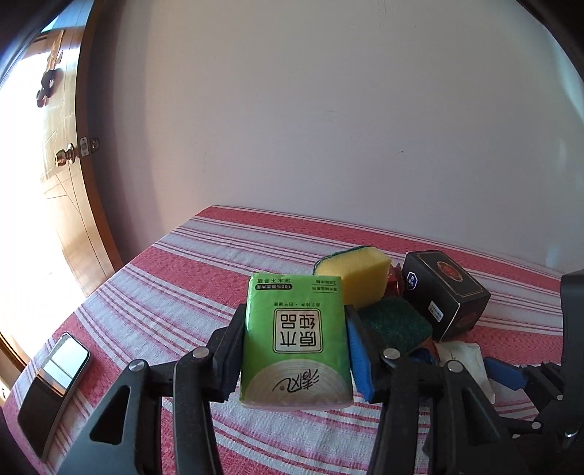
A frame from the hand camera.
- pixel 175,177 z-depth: 18.7 in
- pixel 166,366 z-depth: 2.8 in
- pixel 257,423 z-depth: 4.9 in
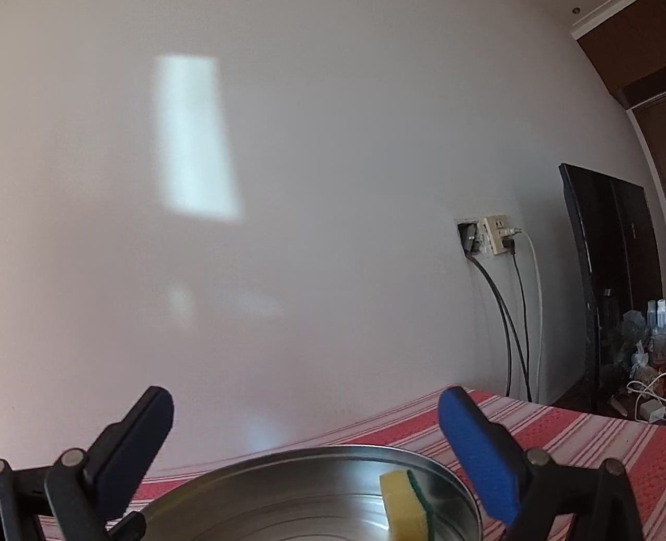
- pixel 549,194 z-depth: 29.9 in
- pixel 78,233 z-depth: 15.1 in
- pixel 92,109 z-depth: 15.9 in
